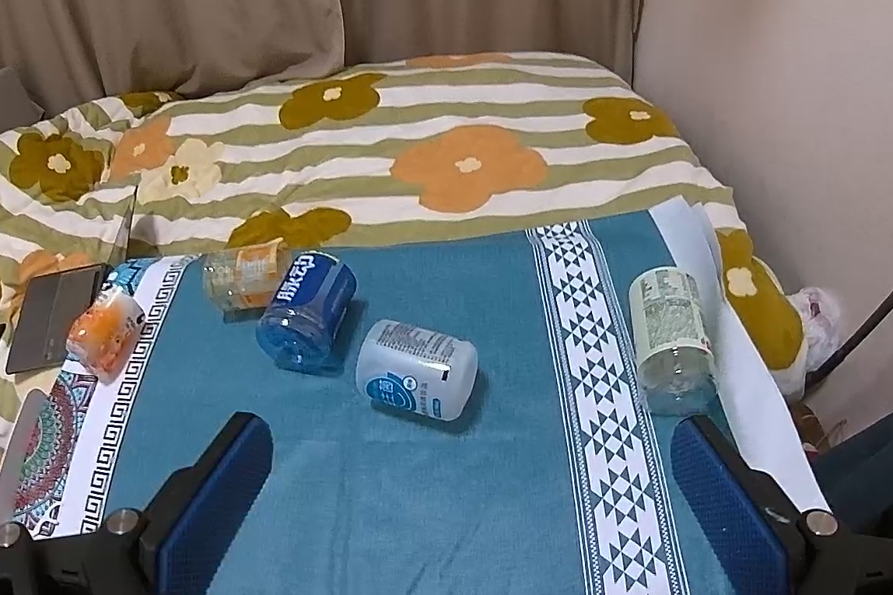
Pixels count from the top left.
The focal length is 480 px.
Q1. Compared with the spot now at the image centre, does the blue cup seen at [305, 310] slip out of the picture later or earlier when the camera turns right?
A1. Earlier

Q2. Which thirds line would the blue cup seen at [305, 310] have to cross the centre of the frame to reach: left or right?
A2. Right

